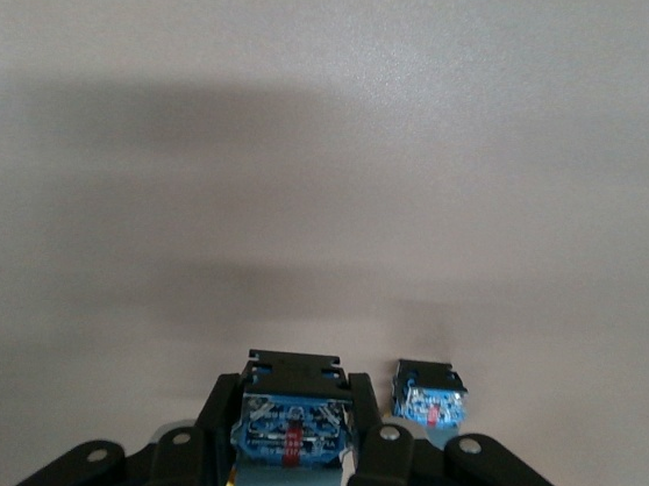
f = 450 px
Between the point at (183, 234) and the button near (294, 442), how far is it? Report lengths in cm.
approx. 13.4 cm
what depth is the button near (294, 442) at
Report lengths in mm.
approx. 135 mm
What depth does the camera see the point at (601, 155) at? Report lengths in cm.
approx. 22.9 cm
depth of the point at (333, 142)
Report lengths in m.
approx. 0.222 m
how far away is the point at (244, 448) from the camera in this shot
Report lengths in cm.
approx. 13.4 cm
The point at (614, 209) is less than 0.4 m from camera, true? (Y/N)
Y
